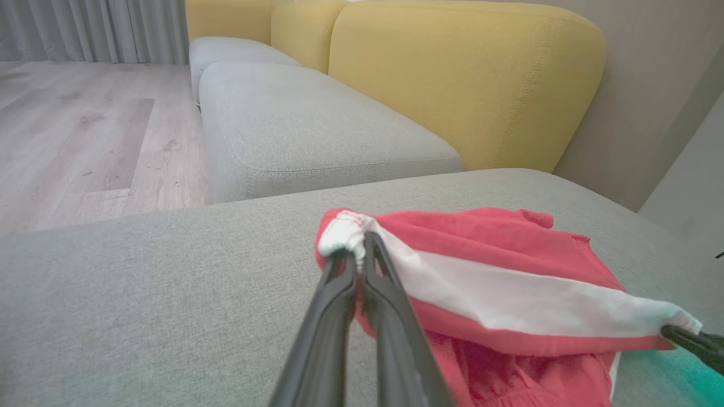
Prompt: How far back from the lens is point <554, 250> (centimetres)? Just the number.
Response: 21.5

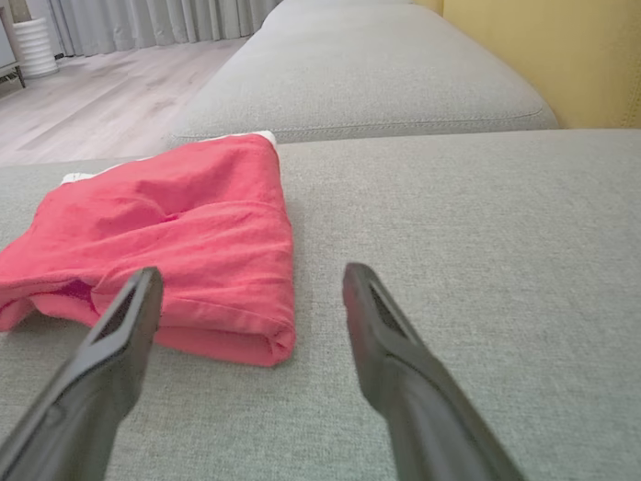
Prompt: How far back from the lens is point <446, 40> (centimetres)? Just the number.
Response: 91.1

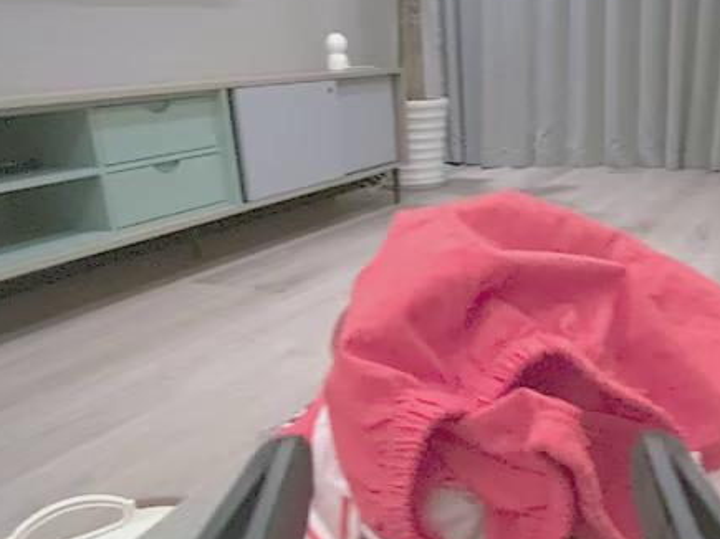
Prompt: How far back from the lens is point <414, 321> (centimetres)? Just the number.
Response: 29.2

